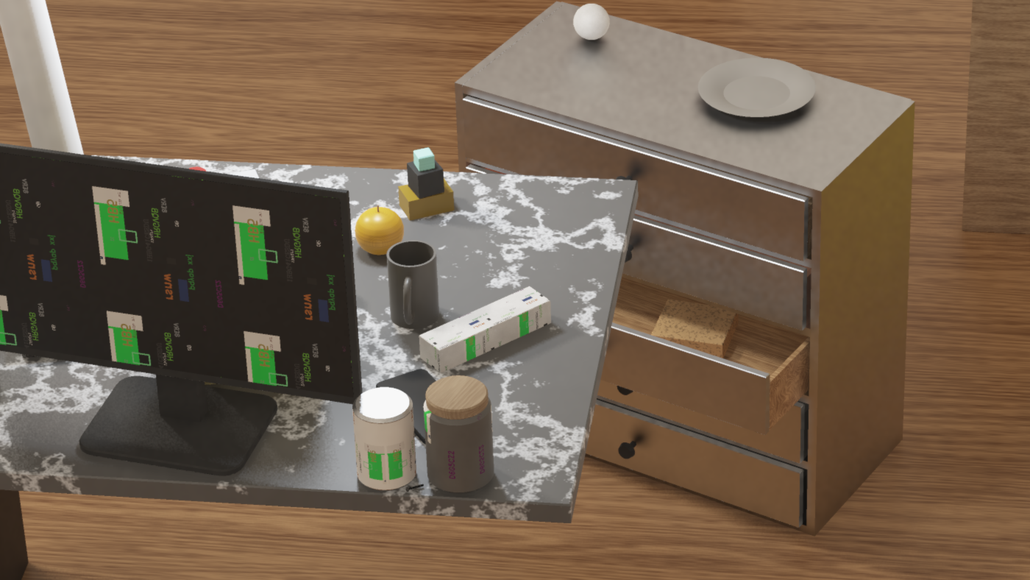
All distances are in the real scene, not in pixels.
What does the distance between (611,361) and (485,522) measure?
0.368 m

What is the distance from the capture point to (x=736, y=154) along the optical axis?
5.213m

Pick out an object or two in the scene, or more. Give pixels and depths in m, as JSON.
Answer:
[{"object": "jar", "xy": [458, 434], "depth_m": 4.265}]

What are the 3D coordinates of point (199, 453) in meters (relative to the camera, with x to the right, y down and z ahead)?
(-0.395, 0.204, 4.393)

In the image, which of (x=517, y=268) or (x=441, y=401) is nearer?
(x=441, y=401)

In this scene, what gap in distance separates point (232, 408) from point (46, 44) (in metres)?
0.528

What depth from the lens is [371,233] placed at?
4.742m

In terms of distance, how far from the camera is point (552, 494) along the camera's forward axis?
169.88 inches

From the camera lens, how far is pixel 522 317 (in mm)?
4589

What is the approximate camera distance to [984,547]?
543.2 centimetres

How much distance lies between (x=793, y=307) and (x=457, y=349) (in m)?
0.860

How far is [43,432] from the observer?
4.458 m

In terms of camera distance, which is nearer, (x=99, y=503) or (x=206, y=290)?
(x=206, y=290)

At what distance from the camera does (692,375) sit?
527.1 centimetres

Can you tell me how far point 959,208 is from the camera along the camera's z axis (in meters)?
6.252

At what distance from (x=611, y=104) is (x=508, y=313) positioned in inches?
33.03

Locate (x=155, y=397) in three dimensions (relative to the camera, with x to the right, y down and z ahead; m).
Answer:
(-0.461, 0.137, 4.498)

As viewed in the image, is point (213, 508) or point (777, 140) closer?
point (777, 140)
